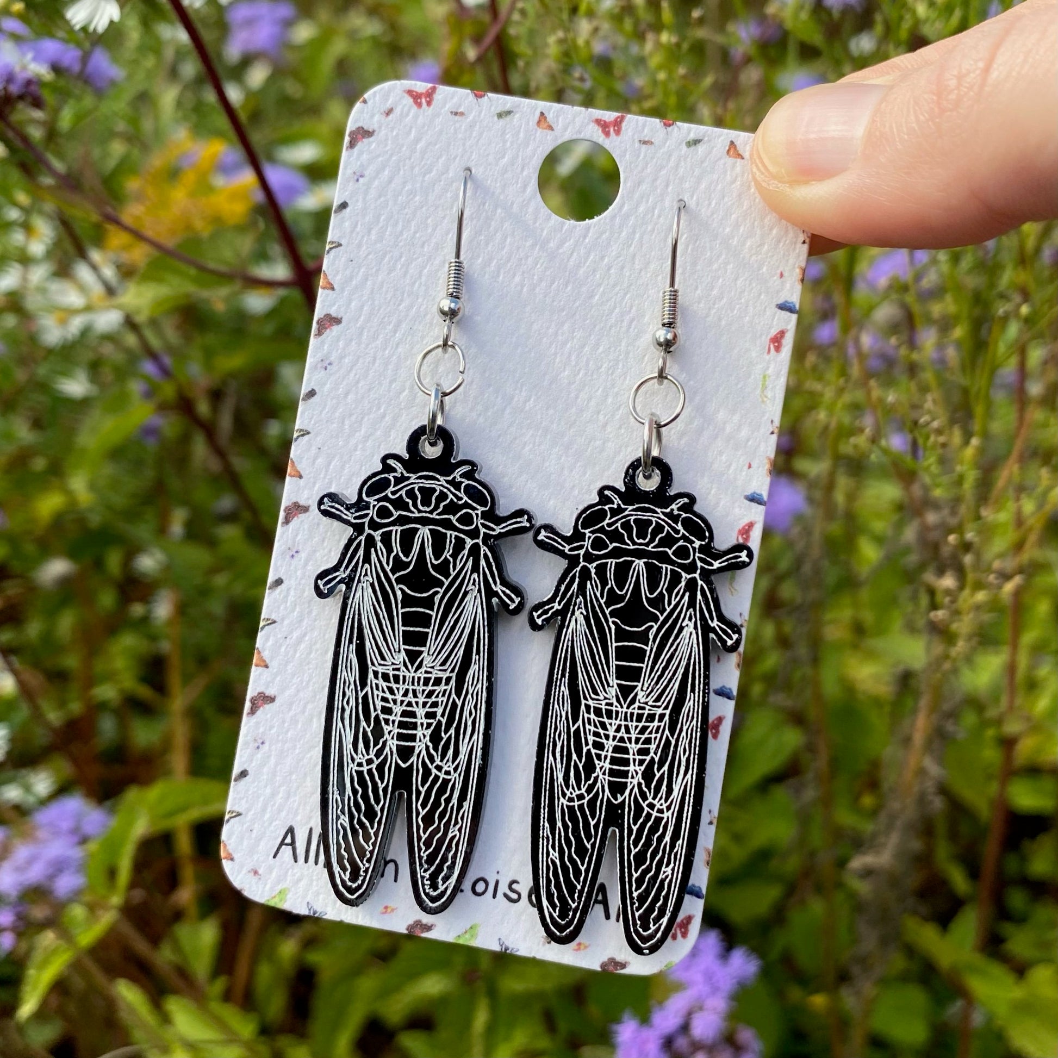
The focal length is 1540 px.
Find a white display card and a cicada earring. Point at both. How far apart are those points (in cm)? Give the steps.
White display card: pixel (520, 443), depth ≈ 16.6 cm
Cicada earring: pixel (629, 682), depth ≈ 16.3 cm
Gap in the image plane ≈ 2.8 cm
Depth gap = 16.6 - 16.3 = 0.3 cm
Total distance = sqrt(gap in the image plane^2 + depth gap^2) = sqrt(2.8^2 + 0.3^2) = 2.8 cm
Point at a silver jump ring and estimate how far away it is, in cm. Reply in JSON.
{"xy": [651, 445], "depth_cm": 16.4}
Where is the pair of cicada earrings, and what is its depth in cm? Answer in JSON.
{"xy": [590, 677], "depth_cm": 16.2}
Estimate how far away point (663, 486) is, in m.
0.163
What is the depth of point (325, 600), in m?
0.166
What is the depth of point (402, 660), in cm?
16.4
